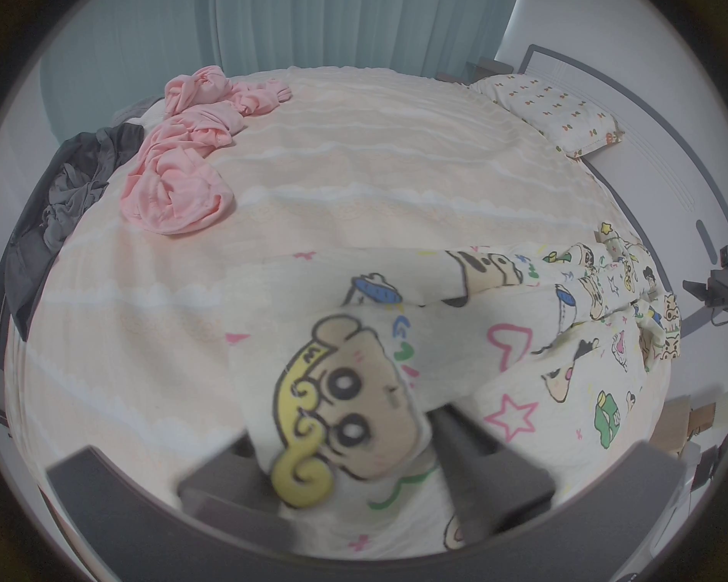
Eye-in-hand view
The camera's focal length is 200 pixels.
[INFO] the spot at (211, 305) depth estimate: 9.3cm
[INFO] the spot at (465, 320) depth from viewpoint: 9.7cm
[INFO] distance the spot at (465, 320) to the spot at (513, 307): 3.3cm
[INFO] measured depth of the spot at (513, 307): 9.7cm
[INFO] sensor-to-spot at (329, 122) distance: 20.4cm
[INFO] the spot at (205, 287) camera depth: 9.8cm
